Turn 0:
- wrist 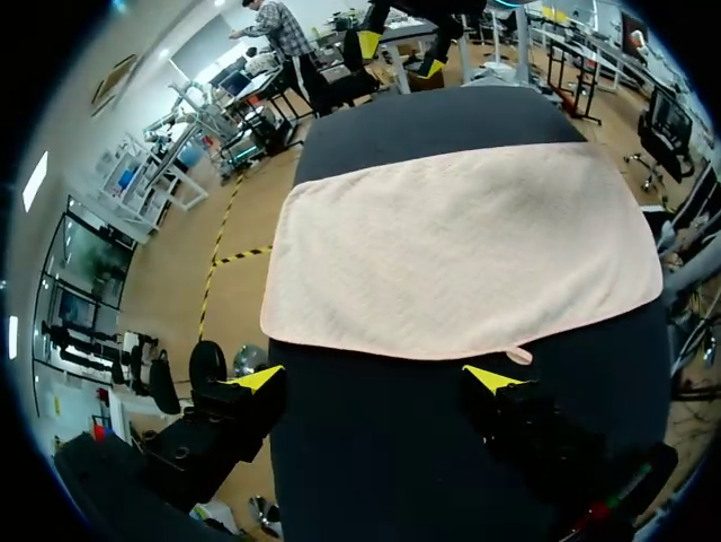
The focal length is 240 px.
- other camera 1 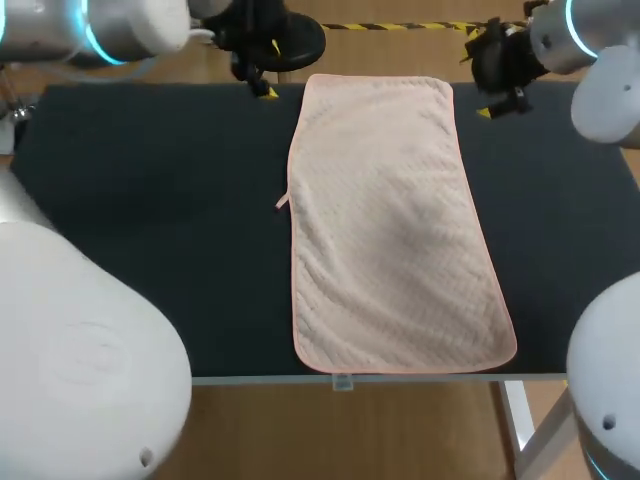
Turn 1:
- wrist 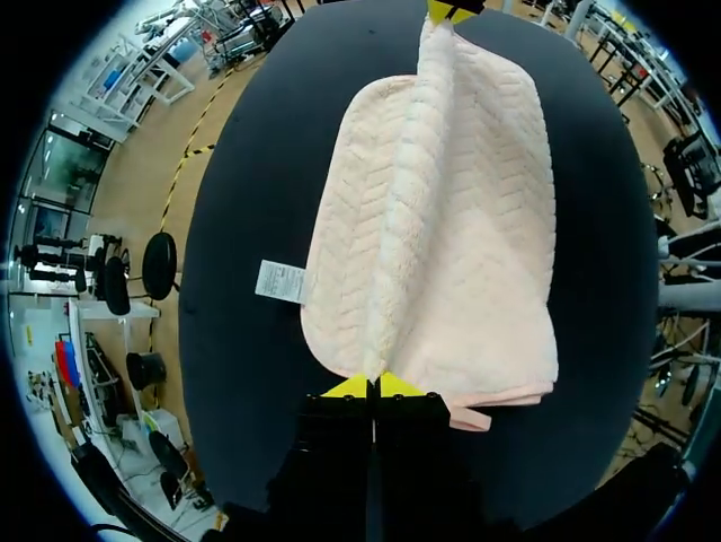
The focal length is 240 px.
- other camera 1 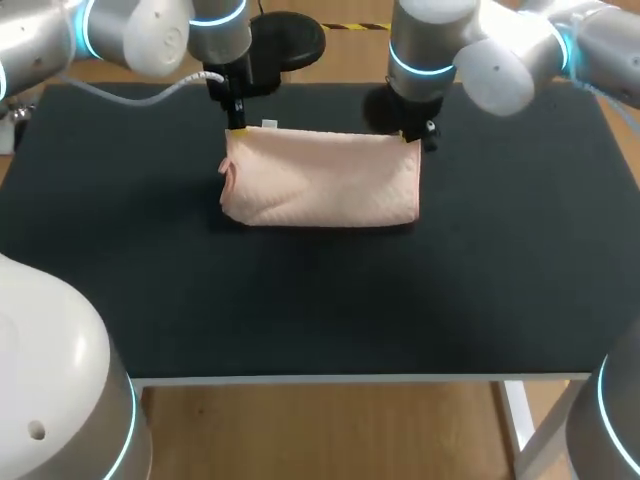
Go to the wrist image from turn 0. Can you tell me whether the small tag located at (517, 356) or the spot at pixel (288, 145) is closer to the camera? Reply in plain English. The small tag located at (517, 356), I think.
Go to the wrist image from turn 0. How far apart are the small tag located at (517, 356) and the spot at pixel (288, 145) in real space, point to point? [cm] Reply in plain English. Roughly 222.4 centimetres in a straight line.
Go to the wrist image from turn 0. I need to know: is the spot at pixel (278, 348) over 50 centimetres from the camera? No
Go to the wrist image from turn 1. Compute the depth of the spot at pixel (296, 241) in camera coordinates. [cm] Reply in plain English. I'd estimate 22.0 centimetres.
